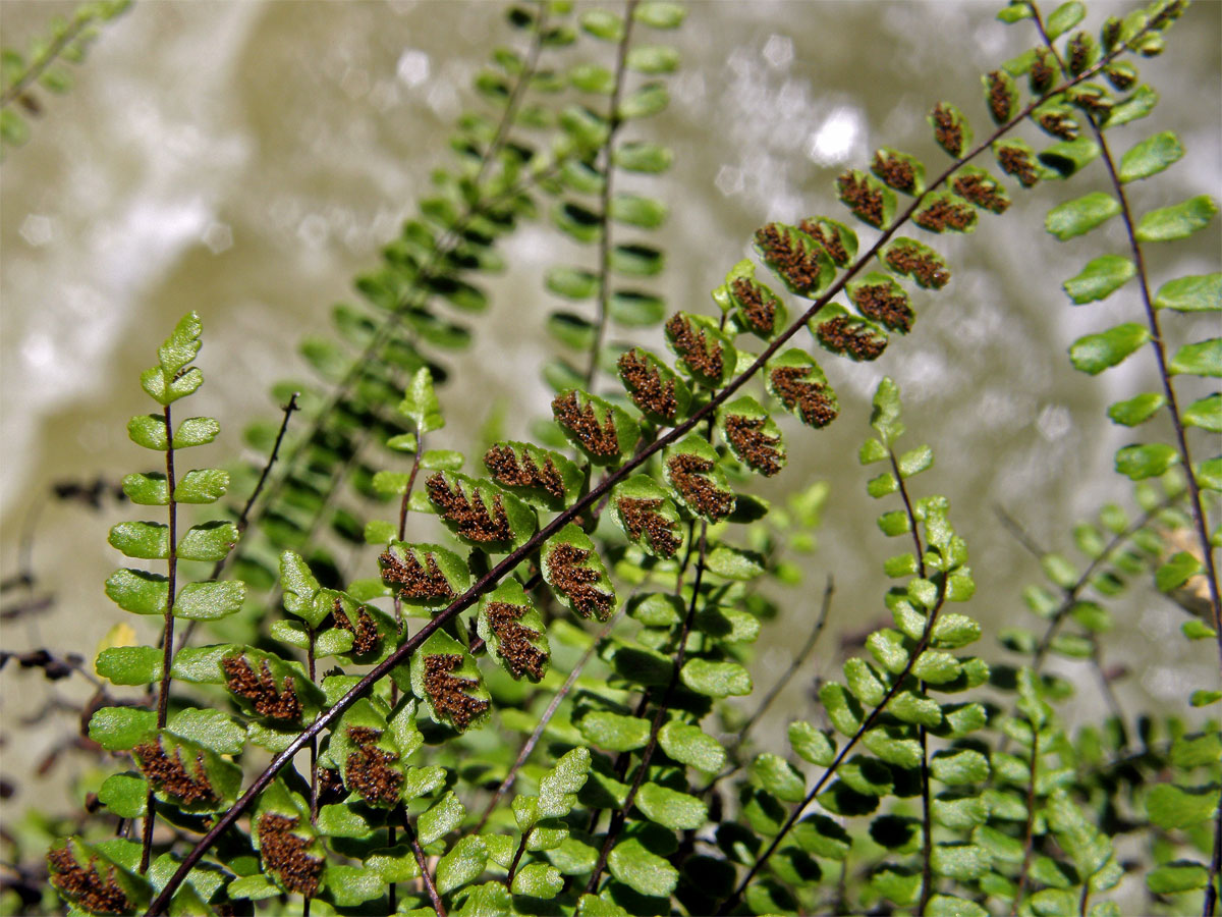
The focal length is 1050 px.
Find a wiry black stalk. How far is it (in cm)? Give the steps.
Position in the image: (166, 636)
Edge pixels: (145, 870), (166, 405)
Size in the image = sqrt((166 - 145)**2 + (870 - 405)**2) = 465 px
Physical size ~ 3.7 cm
Depth = focal length * physical size / size in the image = 1050 * 3.7 / 465 = 8.4 cm
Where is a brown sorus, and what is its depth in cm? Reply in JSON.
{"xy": [469, 511], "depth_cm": 8.2}
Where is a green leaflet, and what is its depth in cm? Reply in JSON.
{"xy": [1175, 220], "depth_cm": 10.2}
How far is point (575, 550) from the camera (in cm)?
8.2
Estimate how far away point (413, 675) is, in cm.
8.1
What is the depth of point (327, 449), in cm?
13.6
